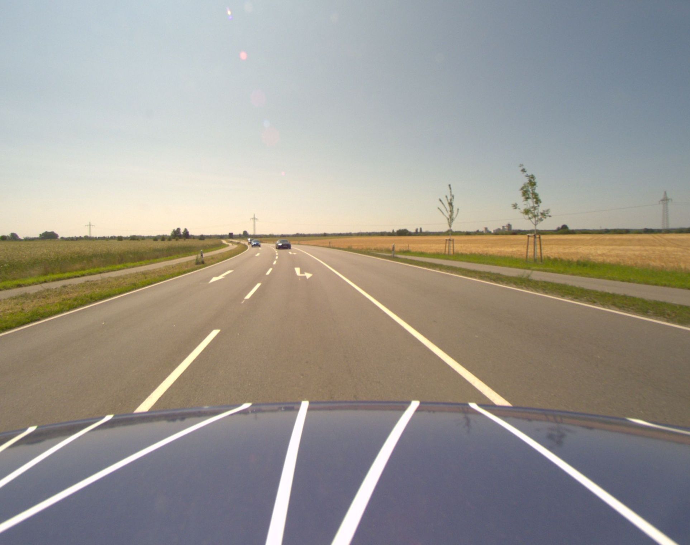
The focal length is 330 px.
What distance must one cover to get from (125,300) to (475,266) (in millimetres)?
18448

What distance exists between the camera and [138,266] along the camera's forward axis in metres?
22.5

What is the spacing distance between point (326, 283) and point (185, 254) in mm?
28706

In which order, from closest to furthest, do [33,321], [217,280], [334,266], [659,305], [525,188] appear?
[33,321]
[659,305]
[217,280]
[334,266]
[525,188]

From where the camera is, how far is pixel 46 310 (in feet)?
25.3

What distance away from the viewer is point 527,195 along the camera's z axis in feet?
68.1

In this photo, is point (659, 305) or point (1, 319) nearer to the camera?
point (1, 319)

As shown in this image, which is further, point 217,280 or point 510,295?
point 217,280

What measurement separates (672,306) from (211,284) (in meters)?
13.5

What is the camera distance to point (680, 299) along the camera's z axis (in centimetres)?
1033

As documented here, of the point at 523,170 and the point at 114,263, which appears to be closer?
the point at 523,170

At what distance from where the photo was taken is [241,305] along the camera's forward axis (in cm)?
833

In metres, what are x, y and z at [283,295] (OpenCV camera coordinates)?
(-1.90, 0.67, 9.67)

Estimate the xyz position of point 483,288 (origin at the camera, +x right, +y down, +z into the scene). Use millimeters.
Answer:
(4090, 415, 10641)

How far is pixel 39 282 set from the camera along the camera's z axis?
13586mm

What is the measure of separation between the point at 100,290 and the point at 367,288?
9636mm

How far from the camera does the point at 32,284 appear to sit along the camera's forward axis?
43.2 feet

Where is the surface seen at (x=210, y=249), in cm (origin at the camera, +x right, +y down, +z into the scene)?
(-2044, -341, 4662)

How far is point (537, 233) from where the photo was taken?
21027 mm

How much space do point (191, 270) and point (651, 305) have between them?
18.0 meters

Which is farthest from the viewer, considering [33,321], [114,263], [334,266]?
[114,263]

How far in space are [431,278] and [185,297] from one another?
871 centimetres

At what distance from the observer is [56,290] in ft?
39.9
